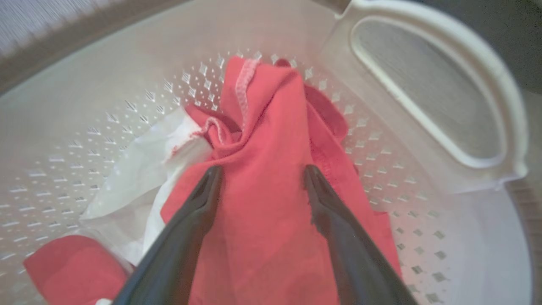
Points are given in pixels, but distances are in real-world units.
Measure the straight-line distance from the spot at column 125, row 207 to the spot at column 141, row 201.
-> 13 millimetres
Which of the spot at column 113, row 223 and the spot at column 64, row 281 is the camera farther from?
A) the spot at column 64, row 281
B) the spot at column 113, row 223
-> B) the spot at column 113, row 223
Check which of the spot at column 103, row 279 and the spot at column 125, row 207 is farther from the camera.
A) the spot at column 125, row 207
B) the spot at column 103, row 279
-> A) the spot at column 125, row 207
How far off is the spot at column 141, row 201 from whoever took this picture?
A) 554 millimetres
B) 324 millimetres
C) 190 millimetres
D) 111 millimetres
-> C) 190 millimetres
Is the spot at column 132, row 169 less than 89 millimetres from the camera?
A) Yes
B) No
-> B) No
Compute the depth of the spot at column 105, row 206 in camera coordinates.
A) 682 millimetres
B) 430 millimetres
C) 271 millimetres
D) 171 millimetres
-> D) 171 millimetres
